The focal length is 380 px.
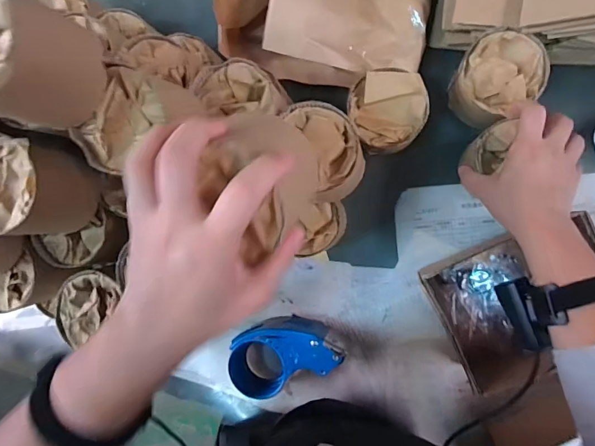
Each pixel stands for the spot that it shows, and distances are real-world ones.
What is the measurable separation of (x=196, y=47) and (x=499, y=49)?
36.2 centimetres

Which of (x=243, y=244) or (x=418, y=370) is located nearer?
(x=243, y=244)

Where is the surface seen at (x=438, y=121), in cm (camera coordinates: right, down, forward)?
(19.2, -13.8, 50.9)

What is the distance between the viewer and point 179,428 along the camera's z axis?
1.345 meters

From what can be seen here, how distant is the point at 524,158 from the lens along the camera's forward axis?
355 mm

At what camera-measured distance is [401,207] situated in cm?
50.9

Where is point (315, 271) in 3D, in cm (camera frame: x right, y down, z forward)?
(2.6, 6.9, 54.3)

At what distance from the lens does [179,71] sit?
417 mm

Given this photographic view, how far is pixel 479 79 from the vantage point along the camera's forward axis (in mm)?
421

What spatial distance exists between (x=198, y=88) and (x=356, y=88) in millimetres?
175

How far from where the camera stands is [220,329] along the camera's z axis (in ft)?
0.797

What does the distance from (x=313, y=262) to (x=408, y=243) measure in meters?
0.134

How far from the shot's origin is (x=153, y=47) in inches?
16.67

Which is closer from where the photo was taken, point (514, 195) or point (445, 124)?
point (514, 195)

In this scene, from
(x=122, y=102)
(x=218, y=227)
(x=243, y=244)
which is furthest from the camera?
(x=122, y=102)

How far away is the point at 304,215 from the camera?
1.509ft

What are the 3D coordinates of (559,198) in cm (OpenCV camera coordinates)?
(24.6, -2.3, 34.7)

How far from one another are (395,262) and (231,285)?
0.325 m

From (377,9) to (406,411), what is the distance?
52.0 centimetres

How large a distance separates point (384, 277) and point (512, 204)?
0.204m

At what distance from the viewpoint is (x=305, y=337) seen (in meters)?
0.488

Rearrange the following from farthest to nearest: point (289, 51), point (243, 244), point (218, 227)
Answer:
1. point (289, 51)
2. point (243, 244)
3. point (218, 227)

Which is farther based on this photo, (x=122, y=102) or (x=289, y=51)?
(x=289, y=51)
